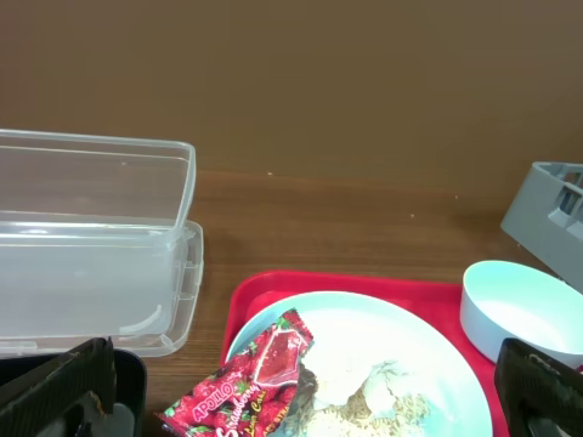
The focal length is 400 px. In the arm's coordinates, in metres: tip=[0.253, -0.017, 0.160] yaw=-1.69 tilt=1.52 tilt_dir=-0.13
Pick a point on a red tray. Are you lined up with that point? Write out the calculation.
Red tray: at (430, 299)
Where the gripper would land if lowered straight down: below the picture
Gap right in the picture ~ 0.148 m
Gap up in the picture ~ 0.238 m
Picture right, in the arm's axes = (cos(yaw), sin(yaw)) = (cos(-1.69), sin(-1.69)) = (-0.119, -0.993)
Picture up, in the arm's axes = (-sin(yaw), cos(yaw)) = (0.993, -0.119)
Move = gap right * picture right + gap up * picture up = 0.148 * (-0.119, -0.993) + 0.238 * (0.993, -0.119) = (0.219, -0.175) m
Target = tip + move = (0.253, -0.017) + (0.219, -0.175) = (0.472, -0.192) m
Length of the move = sqrt(0.219**2 + (-0.175)**2) = 0.280 m
Lined up (within 0.02 m)? 0.280 >= 0.02, so no
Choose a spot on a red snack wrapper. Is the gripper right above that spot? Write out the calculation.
Red snack wrapper: at (236, 404)
Where the gripper would land if lowered straight down: below the picture
Gap right in the picture ~ -0.022 m
Gap up in the picture ~ 0.086 m
Picture right, in the arm's axes = (cos(yaw), sin(yaw)) = (cos(-1.69), sin(-1.69)) = (-0.119, -0.993)
Picture up, in the arm's axes = (-sin(yaw), cos(yaw)) = (0.993, -0.119)
Move = gap right * picture right + gap up * picture up = -0.022 * (-0.119, -0.993) + 0.086 * (0.993, -0.119) = (0.088, 0.012) m
Target = tip + move = (0.253, -0.017) + (0.088, 0.012) = (0.341, -0.005) m
Length of the move = sqrt(0.088**2 + 0.012**2) = 0.089 m
Lined up (within 0.02 m)? 0.089 >= 0.02, so no
